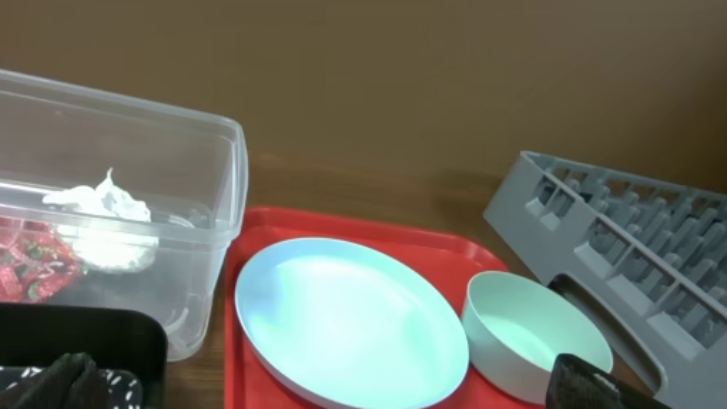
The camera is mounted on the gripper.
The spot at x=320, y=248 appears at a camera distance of 42.5 centimetres.
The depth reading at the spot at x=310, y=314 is 36.3 centimetres.
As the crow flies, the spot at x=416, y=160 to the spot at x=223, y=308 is 41.2 centimetres.
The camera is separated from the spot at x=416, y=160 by 68.2 centimetres.
